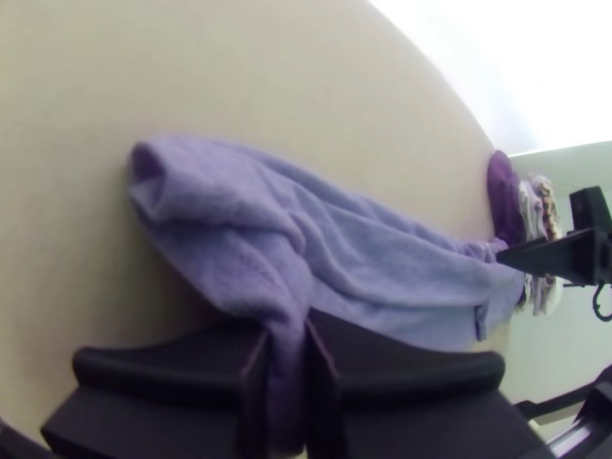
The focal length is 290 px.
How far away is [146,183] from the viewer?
93 millimetres

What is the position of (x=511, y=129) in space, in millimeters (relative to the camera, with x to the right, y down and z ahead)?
(690, -333, 762)

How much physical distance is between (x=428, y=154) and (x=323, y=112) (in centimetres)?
16.7

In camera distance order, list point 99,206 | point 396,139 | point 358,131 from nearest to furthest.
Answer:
point 99,206 < point 358,131 < point 396,139

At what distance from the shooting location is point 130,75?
101mm

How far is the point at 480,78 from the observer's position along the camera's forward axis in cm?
54.4

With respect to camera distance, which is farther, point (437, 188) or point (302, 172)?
point (437, 188)

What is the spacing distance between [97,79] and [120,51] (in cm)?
1.9

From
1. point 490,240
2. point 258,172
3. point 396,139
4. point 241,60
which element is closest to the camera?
point 258,172

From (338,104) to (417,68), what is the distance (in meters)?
0.222

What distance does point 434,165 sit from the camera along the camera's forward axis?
1.000 ft

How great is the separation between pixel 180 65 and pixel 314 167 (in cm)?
9.5

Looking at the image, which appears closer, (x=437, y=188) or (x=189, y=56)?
(x=189, y=56)

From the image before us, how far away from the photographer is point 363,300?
0.518 ft

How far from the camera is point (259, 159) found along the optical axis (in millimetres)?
127

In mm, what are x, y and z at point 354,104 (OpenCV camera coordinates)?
(38, -95, 209)

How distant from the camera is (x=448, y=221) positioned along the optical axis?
0.315 m

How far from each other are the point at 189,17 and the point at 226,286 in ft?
0.478

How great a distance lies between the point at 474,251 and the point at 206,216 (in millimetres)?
347

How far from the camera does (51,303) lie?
7.5 cm

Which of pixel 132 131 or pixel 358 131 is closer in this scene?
pixel 132 131

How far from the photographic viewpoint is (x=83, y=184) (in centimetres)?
8.8

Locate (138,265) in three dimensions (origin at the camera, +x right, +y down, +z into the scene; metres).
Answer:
(-0.065, 0.014, 0.101)
